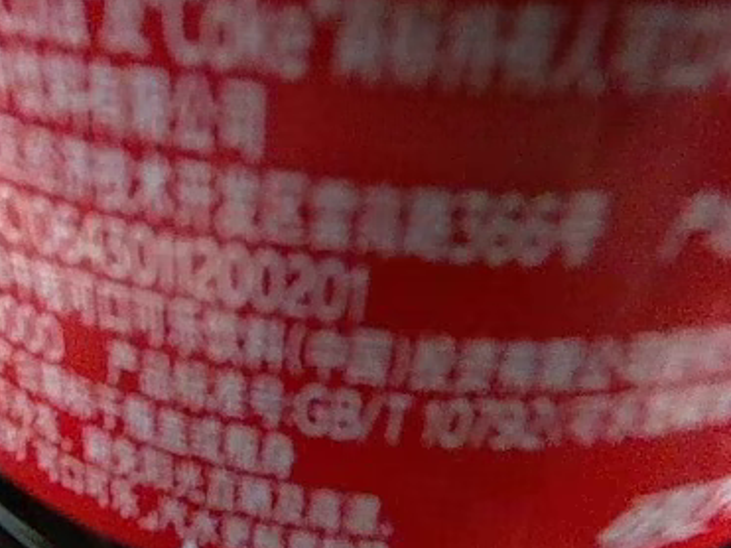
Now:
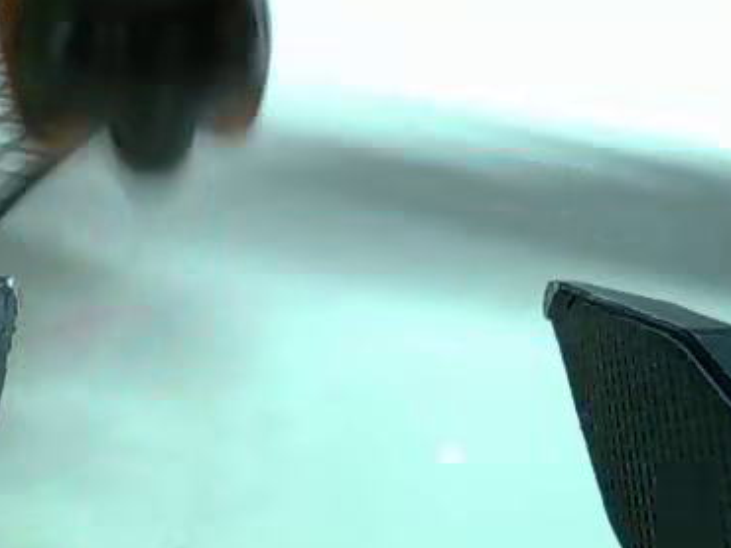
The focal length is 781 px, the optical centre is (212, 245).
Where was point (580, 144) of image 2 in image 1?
out of view
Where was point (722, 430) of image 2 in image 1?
on the gripper
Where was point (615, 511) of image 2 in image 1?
on the gripper
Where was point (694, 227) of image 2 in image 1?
out of view
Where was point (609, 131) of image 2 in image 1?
out of view
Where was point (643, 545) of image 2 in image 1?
on the gripper
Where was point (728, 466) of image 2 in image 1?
on the gripper
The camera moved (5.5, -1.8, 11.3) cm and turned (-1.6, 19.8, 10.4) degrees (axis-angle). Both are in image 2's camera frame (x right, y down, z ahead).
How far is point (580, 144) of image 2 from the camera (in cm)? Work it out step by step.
Match in image 1: out of view, so can't triangulate
Depth by eye ≈ 27.5 cm
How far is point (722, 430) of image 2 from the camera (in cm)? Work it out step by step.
Match in image 1: it moves with the camera, so can't triangulate
Depth by eye ≈ 6.8 cm
